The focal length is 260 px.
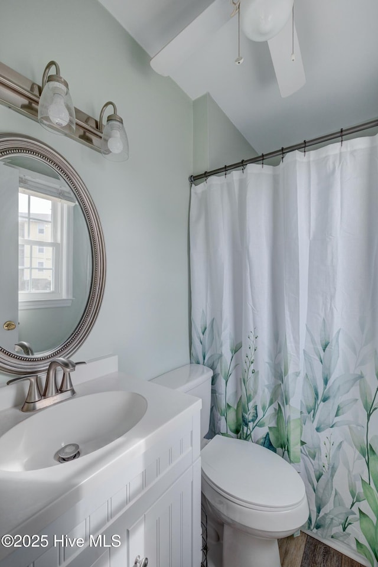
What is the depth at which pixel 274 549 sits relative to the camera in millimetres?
1060

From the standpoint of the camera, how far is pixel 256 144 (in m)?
2.23

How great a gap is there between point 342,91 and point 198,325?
173 centimetres

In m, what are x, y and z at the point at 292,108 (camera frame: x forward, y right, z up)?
(1.77, 0.71, 1.20)

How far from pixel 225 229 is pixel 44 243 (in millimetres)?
945

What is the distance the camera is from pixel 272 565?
104cm

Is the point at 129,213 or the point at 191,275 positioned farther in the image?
the point at 191,275

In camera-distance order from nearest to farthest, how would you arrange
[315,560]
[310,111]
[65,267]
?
[65,267]
[315,560]
[310,111]

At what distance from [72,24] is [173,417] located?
1.52 meters

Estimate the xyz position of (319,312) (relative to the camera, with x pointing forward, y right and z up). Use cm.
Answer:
(122, 62, -14)

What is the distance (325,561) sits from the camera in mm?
1184

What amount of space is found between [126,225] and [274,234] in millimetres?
765

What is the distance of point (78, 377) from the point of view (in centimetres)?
100

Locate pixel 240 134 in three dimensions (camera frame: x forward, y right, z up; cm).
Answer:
(206, 41, 120)

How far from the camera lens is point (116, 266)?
46.8 inches

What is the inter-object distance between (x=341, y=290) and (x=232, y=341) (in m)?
0.63

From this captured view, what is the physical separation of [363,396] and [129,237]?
1.29 meters

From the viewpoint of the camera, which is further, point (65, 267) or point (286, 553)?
point (286, 553)

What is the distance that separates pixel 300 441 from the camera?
4.20 feet

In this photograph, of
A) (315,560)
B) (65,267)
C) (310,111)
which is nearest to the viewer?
(65,267)

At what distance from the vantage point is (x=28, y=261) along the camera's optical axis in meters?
0.90

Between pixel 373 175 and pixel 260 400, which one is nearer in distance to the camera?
pixel 373 175

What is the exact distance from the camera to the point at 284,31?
1.09m
